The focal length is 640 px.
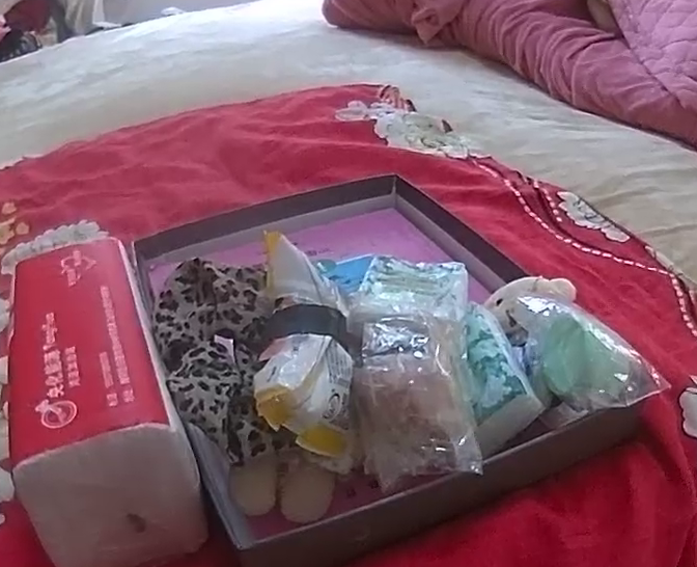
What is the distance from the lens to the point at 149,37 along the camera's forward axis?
1507 mm

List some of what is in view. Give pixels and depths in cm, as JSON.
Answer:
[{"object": "tissue pack", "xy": [90, 375], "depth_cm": 26.3}, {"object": "leopard cloth", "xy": [207, 357], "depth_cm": 28.9}, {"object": "pouch", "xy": [307, 367], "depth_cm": 25.8}, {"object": "pink quilt", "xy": [696, 55], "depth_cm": 73.0}, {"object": "tray", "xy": [281, 565], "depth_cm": 24.7}]

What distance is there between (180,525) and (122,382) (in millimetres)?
71

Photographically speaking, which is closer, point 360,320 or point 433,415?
point 433,415

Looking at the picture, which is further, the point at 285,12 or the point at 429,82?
the point at 285,12

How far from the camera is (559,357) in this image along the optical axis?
0.29 m

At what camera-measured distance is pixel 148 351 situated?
283 millimetres

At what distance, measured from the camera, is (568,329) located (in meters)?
0.29

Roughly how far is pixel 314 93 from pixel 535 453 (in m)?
0.64

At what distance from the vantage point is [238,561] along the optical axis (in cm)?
24.2

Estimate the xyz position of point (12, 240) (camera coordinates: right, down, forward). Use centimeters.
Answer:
(-33.3, -6.0, 58.4)

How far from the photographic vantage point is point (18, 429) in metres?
0.24

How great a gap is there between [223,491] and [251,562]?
4.0 cm

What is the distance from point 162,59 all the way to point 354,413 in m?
1.17

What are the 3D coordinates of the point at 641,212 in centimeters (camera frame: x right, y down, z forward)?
(26.0, -7.5, 53.7)

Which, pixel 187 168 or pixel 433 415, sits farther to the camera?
pixel 187 168

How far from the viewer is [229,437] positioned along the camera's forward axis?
0.879 feet

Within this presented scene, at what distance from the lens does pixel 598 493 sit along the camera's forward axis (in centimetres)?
28.8
